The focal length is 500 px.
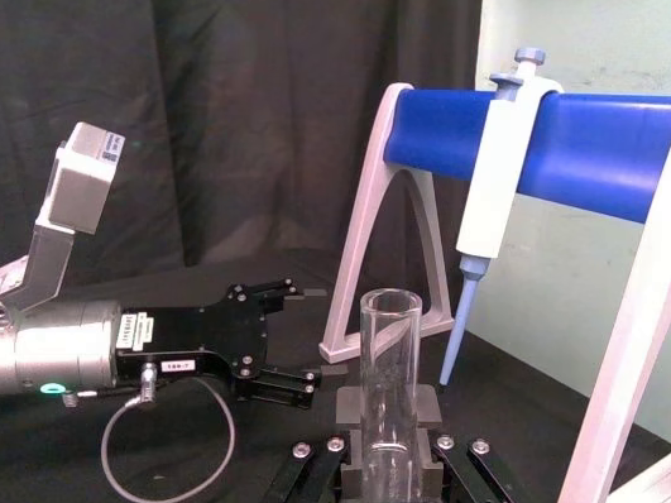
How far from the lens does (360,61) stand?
30.76 inches

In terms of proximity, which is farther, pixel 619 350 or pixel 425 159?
pixel 425 159

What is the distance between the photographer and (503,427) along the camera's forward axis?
42.6cm

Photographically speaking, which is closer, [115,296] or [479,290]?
[115,296]

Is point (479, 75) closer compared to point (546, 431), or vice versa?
point (546, 431)

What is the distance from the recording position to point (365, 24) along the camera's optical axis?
761 millimetres

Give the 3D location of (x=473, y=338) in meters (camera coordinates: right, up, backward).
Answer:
(0.159, -0.100, -0.573)

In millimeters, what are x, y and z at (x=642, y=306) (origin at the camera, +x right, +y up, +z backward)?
(158, -28, -250)

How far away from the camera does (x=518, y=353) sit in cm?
93.2

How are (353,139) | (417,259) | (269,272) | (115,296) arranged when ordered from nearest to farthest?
(115,296), (269,272), (353,139), (417,259)

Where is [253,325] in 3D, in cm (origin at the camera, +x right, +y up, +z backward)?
(-5.8, -5.2, -35.3)

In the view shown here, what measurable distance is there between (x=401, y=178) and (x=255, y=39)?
0.324 meters

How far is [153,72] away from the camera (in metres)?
0.665

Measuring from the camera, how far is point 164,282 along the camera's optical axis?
71.9cm

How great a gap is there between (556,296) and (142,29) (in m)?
0.747

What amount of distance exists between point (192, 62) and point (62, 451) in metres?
0.511

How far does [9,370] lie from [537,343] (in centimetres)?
82.2

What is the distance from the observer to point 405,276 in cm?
97.0

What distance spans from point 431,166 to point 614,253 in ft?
1.497

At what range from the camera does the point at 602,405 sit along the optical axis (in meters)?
0.269

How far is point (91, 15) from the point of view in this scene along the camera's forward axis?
606mm

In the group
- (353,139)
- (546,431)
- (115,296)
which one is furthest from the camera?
(353,139)

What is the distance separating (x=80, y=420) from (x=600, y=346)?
0.728m
